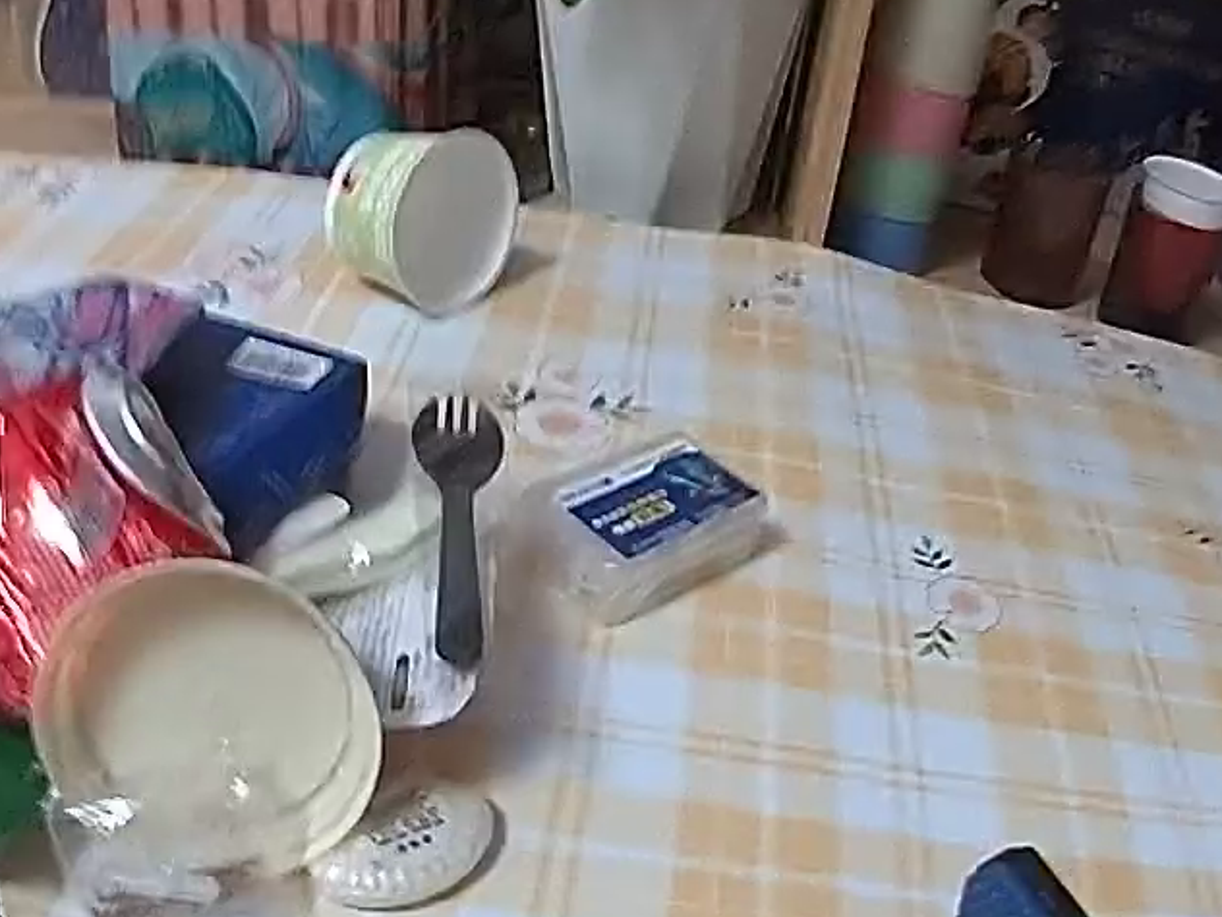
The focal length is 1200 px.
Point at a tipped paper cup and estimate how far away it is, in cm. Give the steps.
Location: (430, 223)
Edges: (422, 132), (422, 314)
Apparent size = 314 - 132 = 182 px
True size: about 8.4 cm
Depth = focal length * true size / apparent size = 1200 * 8.4 / 182 = 55.4 cm
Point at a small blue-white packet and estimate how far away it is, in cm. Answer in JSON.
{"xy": [648, 519], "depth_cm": 40.4}
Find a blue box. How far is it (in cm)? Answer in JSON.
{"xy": [271, 413], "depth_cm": 40.8}
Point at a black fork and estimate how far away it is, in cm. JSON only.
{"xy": [455, 519], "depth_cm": 35.3}
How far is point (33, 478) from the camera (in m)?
0.317
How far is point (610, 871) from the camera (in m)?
0.324
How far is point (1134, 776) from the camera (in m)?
0.359
